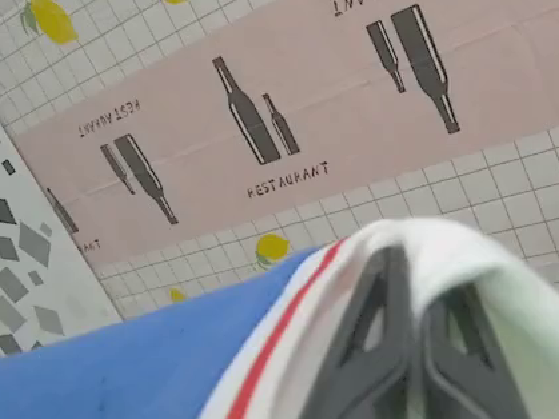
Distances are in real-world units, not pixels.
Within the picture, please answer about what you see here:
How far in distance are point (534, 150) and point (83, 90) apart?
796 millimetres

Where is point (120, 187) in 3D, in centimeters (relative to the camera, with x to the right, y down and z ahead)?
(-29.0, -4.2, 130.6)

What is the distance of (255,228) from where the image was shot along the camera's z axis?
46.51 inches

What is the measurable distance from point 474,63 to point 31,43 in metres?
0.81

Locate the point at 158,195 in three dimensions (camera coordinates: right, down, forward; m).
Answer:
(-0.215, -0.026, 1.261)

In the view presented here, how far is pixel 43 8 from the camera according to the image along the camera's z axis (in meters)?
1.20

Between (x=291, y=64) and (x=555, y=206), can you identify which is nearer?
(x=555, y=206)

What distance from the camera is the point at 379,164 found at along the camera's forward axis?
1.00 m

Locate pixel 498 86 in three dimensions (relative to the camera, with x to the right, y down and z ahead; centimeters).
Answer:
(29.4, -16.6, 85.2)

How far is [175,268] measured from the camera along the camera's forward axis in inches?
52.46

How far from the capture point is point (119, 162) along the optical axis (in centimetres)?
127.2

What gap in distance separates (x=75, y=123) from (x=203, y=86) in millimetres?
316

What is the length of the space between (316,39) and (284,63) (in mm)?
68

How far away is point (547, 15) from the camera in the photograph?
783 mm

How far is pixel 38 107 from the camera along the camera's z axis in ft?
4.34

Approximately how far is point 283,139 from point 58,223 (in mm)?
607

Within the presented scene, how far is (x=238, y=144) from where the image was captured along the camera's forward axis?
1117 mm

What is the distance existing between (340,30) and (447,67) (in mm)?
164

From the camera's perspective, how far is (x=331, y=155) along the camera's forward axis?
3.392 feet
